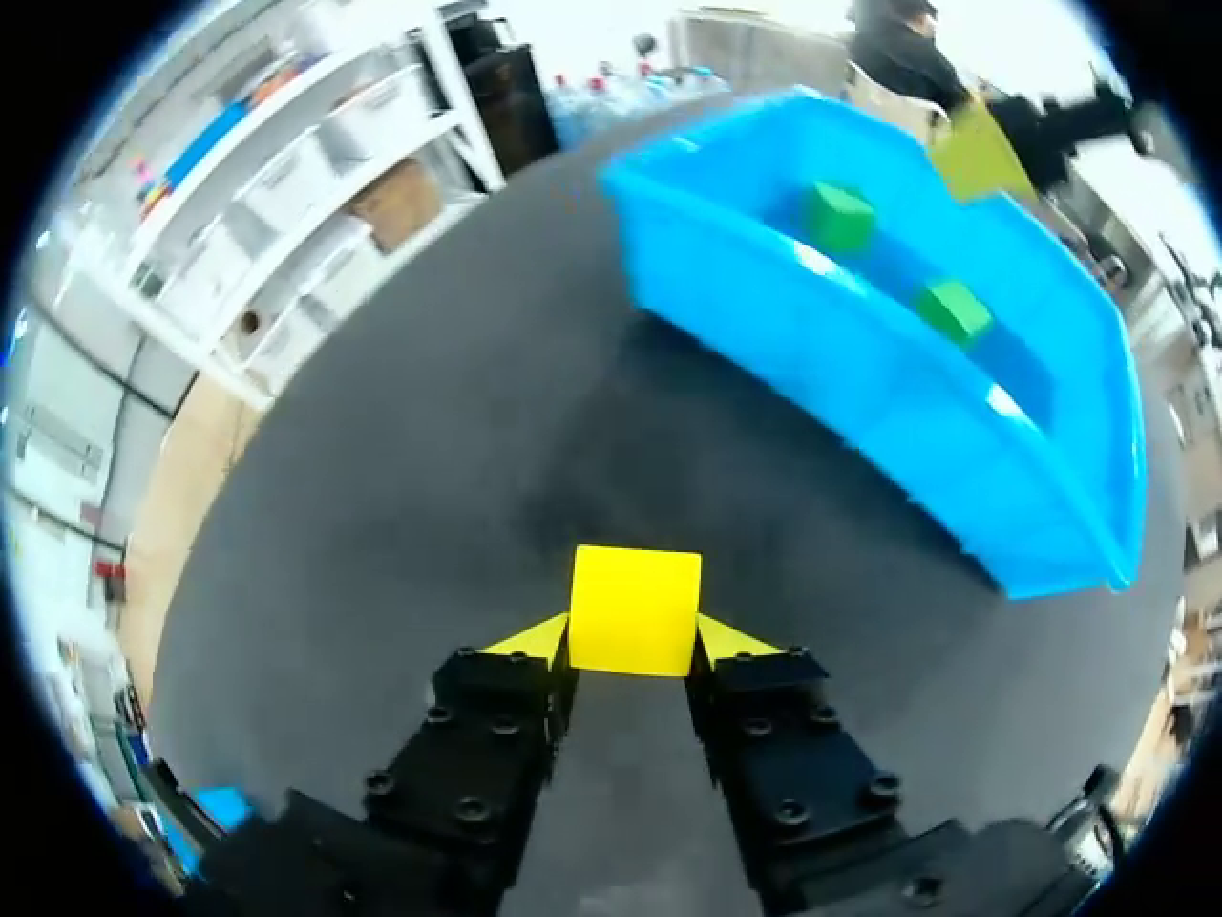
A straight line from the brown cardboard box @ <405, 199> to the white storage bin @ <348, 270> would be 34.4 centimeters long.
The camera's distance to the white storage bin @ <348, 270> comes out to 92.5 centimeters.
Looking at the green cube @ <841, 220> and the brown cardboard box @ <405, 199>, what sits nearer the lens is the green cube.
